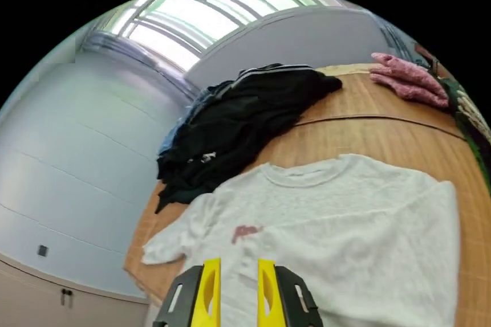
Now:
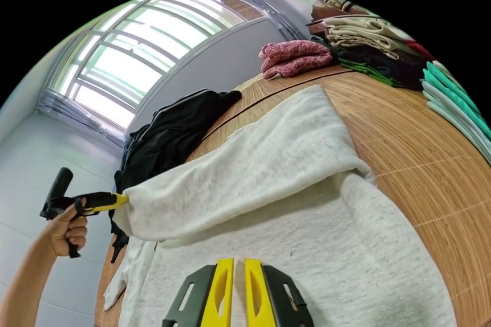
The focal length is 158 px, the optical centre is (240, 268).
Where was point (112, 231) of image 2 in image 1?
[159, 177]
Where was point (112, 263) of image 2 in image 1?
[156, 214]
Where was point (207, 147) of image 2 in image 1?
[305, 143]
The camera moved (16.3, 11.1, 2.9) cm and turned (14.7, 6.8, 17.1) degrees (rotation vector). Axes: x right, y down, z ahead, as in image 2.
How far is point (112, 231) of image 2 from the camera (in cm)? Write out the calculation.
Match in image 1: (159, 177)
Lens distortion: too large to triangulate
Depth by eye ≈ 109.1 cm
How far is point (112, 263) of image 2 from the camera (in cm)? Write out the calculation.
Match in image 1: (156, 214)
Lens distortion: too large to triangulate
Depth by eye ≈ 90.2 cm
